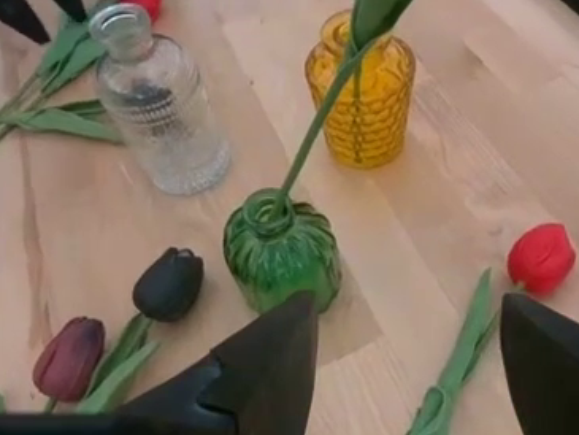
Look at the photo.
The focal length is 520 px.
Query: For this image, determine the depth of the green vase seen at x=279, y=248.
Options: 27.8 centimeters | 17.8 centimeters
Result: 27.8 centimeters
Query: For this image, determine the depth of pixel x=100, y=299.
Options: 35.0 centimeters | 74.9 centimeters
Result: 35.0 centimeters
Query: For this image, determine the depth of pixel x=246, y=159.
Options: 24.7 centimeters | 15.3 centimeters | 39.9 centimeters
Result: 39.9 centimeters
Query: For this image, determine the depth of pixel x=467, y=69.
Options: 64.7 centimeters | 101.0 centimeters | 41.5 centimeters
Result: 41.5 centimeters
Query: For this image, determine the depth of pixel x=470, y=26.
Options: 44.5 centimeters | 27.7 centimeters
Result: 44.5 centimeters
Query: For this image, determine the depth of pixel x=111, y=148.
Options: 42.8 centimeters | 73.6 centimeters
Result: 42.8 centimeters
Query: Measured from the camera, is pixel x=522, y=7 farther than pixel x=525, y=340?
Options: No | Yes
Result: Yes
